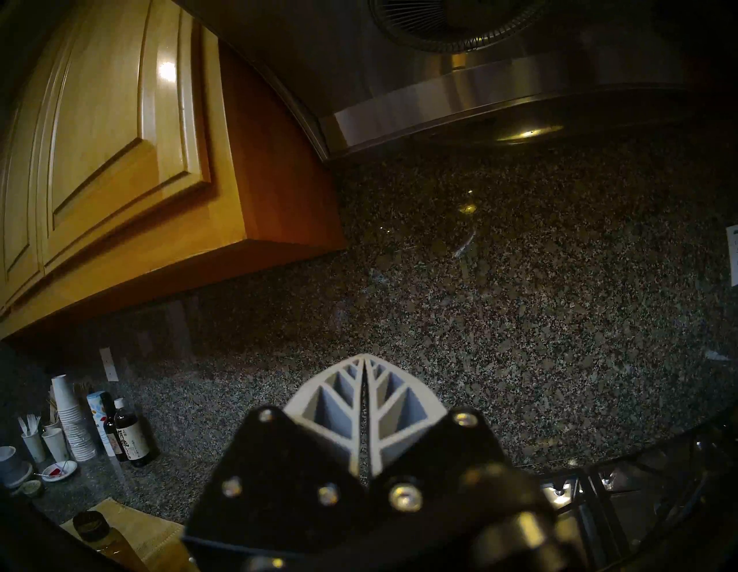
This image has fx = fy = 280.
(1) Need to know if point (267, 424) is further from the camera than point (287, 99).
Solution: no
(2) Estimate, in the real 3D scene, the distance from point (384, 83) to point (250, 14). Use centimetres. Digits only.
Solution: 20.9
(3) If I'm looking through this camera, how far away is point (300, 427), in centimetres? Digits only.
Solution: 7.6
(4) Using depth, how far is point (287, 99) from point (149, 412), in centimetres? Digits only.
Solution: 90.0
